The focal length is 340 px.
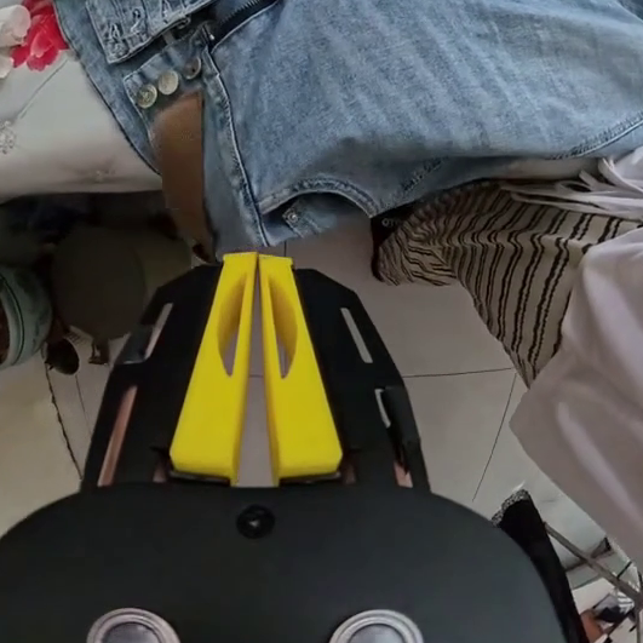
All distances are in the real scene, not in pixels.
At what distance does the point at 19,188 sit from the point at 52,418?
5.703ft

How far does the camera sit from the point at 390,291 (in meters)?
1.226

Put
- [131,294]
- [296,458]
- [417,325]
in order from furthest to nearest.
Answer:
[417,325] > [131,294] > [296,458]

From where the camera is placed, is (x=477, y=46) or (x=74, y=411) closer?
(x=477, y=46)

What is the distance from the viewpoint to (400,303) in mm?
1239

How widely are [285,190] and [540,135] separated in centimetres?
22.6

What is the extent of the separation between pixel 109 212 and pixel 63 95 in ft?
3.223

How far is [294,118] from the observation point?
0.226m

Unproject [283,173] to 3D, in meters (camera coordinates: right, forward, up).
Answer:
(-0.027, 0.244, 0.113)

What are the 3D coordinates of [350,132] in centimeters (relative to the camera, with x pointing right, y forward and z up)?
(2.5, 22.3, 13.5)

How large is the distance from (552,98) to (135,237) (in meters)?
0.941

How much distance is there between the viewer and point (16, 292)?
650 millimetres

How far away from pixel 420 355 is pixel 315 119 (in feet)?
3.863

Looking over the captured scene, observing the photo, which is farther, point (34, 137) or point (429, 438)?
point (429, 438)

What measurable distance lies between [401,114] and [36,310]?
990mm

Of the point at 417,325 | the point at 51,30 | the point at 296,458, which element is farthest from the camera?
the point at 417,325

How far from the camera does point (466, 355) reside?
4.301ft

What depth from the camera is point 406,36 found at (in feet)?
0.662

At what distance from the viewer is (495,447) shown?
146.7 cm

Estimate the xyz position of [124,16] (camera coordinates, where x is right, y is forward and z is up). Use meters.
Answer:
(-0.170, 0.186, 0.268)

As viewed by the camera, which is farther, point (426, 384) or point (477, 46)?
point (426, 384)

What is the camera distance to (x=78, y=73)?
0.711 feet

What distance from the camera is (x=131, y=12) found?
0.609 feet
